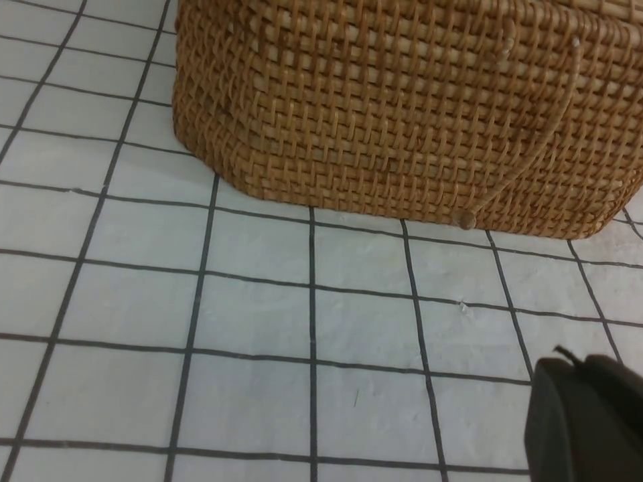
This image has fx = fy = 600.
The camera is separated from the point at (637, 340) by 30.7 centimeters.
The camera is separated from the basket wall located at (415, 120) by 26.0 centimeters.
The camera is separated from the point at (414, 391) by 25.5 centimeters.
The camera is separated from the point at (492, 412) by 25.6 centimeters.
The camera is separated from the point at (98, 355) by 23.7 centimeters.
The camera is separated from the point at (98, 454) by 21.0 centimeters.
